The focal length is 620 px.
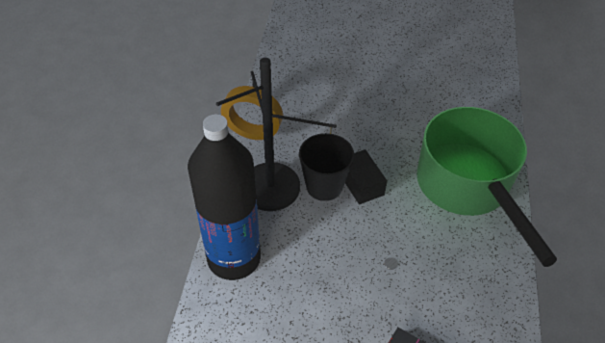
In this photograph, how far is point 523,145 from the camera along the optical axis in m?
1.041

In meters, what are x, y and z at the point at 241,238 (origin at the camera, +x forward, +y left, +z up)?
(0.894, 0.088, -0.097)

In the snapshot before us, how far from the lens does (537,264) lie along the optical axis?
1.756 meters

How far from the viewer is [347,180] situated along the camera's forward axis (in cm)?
108.5

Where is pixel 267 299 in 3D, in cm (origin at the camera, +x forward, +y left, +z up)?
(95.5, 5.4, -19.8)

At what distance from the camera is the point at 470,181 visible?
38.96 inches

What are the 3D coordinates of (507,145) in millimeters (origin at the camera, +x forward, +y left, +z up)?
(1097, -362, 45)

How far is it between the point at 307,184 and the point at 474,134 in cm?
36.9

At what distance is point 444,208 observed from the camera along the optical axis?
106.6cm

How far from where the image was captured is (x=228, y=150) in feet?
2.562

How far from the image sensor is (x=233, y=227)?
865mm

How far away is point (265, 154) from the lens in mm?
1014

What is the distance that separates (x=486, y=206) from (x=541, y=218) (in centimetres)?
91.2

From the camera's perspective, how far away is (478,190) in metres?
1.004

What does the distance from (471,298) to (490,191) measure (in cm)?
17.7
